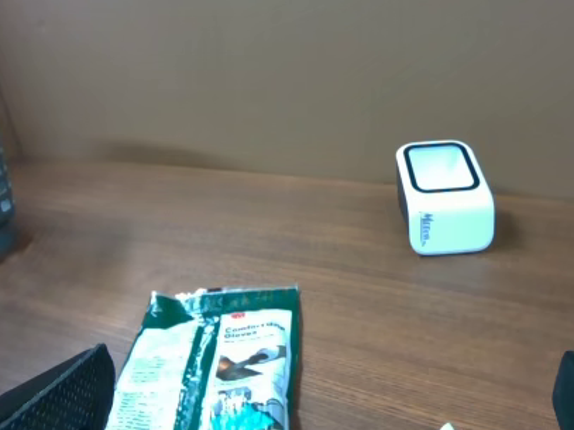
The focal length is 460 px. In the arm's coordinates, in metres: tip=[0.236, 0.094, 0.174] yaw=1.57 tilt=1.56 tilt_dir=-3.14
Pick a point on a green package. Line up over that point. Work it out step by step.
Green package: pixel (205, 396)
Where the gripper would land: below the picture
Error right in the picture ≈ -0.100 m
Error up in the picture ≈ 0.152 m
Picture right, in the arm's axes = (cos(yaw), sin(yaw)) = (cos(1.57), sin(1.57)) = (0.001, 1.000)
Picture up, in the arm's axes = (-sin(yaw), cos(yaw)) = (-1.000, 0.001)
Move = error right × picture right + error up × picture up = -0.100 × (0.001, 1.000) + 0.152 × (-1.000, 0.001) = (-0.152, -0.100) m
Target = tip + move = (0.236, 0.094) + (-0.152, -0.100) = (0.084, -0.006) m
Distance to move = √((-0.152)² + (-0.100)²) = 0.182 m
Lined up before the move (within 0.02 m)? 0.182 ≥ 0.02, so no
